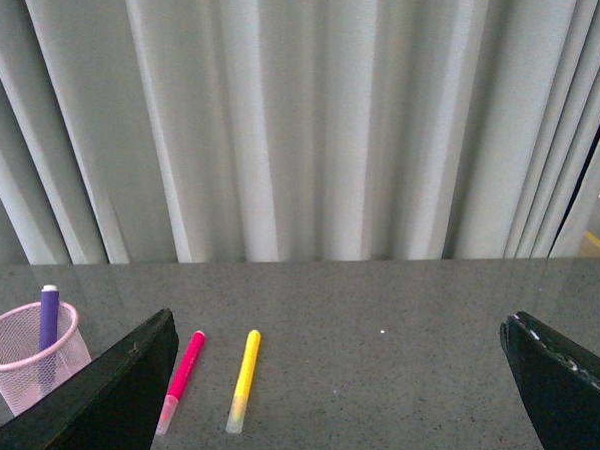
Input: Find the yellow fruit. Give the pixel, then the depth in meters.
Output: I don't see the yellow fruit anywhere in the frame.
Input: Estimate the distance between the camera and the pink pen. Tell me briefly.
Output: Its depth is about 0.440 m.
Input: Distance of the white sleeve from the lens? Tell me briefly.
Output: I can't see the white sleeve here.
